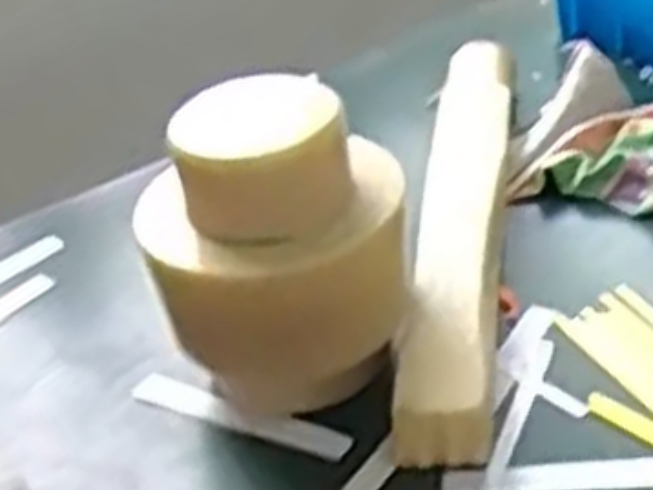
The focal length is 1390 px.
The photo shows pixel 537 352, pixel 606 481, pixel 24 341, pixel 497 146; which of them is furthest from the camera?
pixel 497 146

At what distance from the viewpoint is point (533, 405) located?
58.9 centimetres

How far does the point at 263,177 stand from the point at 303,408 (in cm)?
10.4

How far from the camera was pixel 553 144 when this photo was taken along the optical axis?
0.743 meters

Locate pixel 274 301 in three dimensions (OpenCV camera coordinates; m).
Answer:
(-0.021, 0.023, 0.564)

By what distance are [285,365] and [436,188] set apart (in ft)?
0.549

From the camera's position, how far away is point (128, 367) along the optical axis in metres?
0.650

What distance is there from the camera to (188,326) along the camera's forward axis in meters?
0.585

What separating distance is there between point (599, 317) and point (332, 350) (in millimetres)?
133

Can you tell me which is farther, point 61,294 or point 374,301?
point 61,294

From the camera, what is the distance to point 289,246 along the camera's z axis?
557mm

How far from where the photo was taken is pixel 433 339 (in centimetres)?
58.1

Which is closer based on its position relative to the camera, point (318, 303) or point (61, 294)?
point (318, 303)

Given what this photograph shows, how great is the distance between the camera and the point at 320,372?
59.0 centimetres

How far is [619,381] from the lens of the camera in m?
0.599

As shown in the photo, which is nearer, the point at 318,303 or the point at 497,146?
the point at 318,303

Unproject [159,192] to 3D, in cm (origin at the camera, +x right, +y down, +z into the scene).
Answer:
(-7.1, -2.2, 60.1)

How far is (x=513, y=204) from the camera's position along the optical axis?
2.383 feet

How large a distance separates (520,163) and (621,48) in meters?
0.150

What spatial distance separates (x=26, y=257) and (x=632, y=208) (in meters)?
0.315

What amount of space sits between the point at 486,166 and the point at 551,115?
4.9 centimetres

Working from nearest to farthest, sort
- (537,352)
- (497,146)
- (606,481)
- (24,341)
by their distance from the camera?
(606,481)
(537,352)
(24,341)
(497,146)

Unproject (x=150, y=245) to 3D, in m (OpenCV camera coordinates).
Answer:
(-0.073, 0.000, 0.592)
